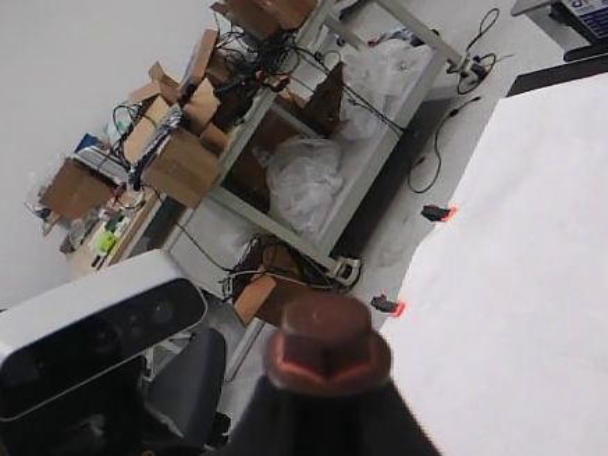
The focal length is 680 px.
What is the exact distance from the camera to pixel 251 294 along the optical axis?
255.6 centimetres

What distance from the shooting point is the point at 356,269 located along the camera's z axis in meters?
2.59

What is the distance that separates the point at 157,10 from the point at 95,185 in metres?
1.20

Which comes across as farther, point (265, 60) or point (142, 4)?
point (142, 4)

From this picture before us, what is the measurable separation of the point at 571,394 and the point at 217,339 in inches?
70.97

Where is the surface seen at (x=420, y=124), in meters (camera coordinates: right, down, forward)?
(0.484, -0.429, 2.817)

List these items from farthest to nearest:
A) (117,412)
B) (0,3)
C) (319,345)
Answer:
(0,3) → (117,412) → (319,345)

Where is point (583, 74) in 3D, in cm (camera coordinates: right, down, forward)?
(30.0, -16.5, 73.0)

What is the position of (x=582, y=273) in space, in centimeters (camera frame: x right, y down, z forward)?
(23.2, 3.8, 56.9)

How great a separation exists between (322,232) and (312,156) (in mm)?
363

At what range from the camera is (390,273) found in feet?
7.80

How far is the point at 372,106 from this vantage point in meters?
2.69

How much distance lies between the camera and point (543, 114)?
74.3 centimetres

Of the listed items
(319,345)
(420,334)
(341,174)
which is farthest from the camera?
(341,174)

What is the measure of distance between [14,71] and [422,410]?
360.6 cm

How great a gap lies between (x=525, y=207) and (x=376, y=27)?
9.737ft

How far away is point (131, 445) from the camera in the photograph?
0.709ft

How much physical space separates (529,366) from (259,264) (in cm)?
209.2

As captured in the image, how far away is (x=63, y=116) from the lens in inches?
148.08

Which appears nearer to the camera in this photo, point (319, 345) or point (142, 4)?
point (319, 345)

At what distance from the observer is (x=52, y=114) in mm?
3745

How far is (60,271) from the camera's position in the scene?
3802mm

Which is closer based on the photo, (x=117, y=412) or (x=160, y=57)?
(x=117, y=412)
